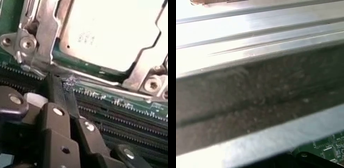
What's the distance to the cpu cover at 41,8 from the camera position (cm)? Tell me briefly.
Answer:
The depth of the cpu cover at 41,8 is 14.1 centimeters.
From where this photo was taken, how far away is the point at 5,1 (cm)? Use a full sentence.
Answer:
The range from the camera to the point at 5,1 is 14.5 centimeters.
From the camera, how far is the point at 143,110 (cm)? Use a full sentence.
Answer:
The point at 143,110 lies at roughly 17.3 centimeters from the camera.
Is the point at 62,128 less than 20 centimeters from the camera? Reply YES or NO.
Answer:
YES
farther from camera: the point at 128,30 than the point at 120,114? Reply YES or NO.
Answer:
NO
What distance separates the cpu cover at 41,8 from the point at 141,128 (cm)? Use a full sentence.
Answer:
The vector from the cpu cover at 41,8 to the point at 141,128 has a length of 9.2 centimeters.
